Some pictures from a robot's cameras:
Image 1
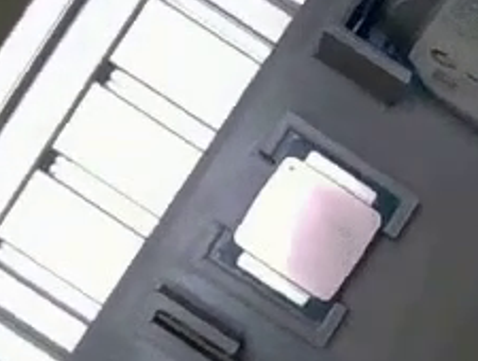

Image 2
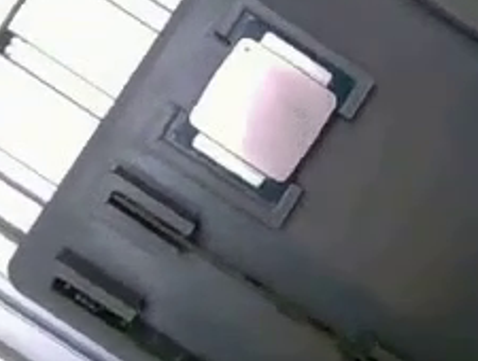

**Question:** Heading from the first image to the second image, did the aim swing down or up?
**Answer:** down

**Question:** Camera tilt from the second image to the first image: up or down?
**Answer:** up

